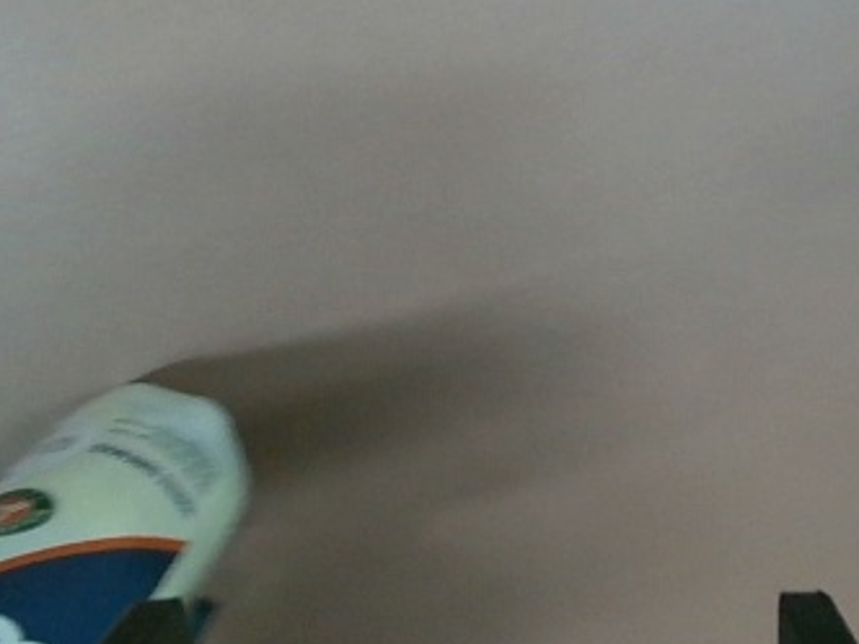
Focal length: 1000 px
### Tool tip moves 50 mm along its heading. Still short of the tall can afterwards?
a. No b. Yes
b

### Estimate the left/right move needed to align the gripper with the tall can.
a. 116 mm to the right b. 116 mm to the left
b

